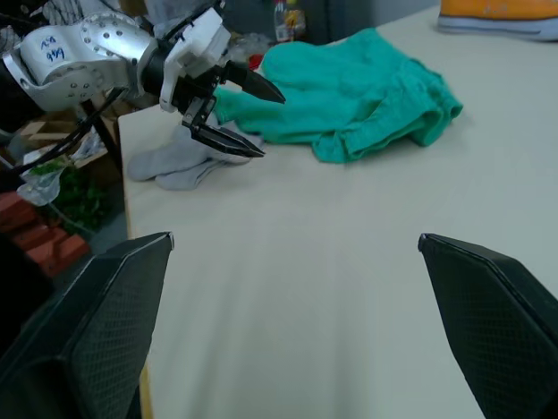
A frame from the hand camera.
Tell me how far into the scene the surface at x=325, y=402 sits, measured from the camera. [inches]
7.6in

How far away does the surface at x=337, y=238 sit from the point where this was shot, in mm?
289mm

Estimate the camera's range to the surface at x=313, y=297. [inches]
9.8in

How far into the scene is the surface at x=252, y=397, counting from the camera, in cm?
20.5cm

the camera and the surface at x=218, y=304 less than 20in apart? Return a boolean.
true

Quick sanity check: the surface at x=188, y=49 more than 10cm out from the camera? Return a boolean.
true

